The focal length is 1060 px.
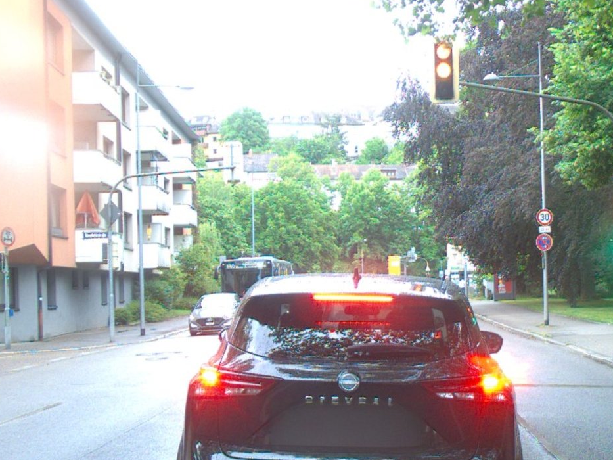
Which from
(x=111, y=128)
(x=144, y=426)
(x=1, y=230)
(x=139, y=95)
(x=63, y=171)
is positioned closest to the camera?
(x=144, y=426)

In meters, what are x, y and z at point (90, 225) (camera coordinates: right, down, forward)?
(-8.73, -0.16, 44.25)

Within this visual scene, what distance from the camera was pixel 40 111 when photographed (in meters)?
35.4

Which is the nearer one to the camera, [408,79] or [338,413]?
[338,413]

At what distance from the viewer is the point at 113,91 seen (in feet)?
139

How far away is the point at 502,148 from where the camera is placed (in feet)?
162

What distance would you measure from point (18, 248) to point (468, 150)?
29111mm

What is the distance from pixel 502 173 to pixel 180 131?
23.8 meters

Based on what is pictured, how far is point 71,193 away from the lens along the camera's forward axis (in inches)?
1550

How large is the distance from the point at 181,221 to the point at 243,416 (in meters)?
61.7

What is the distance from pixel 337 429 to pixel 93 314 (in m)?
40.3

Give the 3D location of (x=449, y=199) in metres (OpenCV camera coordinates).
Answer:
(7.89, -1.62, 58.35)

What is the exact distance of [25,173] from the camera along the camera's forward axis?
113 ft

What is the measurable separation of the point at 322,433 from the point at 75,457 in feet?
18.6

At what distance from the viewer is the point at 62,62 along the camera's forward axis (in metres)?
39.1

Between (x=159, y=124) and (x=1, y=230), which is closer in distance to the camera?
(x=1, y=230)

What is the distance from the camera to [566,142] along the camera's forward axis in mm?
33946

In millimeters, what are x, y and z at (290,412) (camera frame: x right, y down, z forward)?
(-75, 840, 5112)

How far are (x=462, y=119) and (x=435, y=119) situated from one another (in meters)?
3.57

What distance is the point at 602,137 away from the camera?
31774 mm

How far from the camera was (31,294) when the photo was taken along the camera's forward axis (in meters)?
35.6

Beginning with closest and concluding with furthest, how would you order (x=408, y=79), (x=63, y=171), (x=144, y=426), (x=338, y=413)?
(x=338, y=413), (x=144, y=426), (x=63, y=171), (x=408, y=79)

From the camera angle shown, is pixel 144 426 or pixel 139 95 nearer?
pixel 144 426
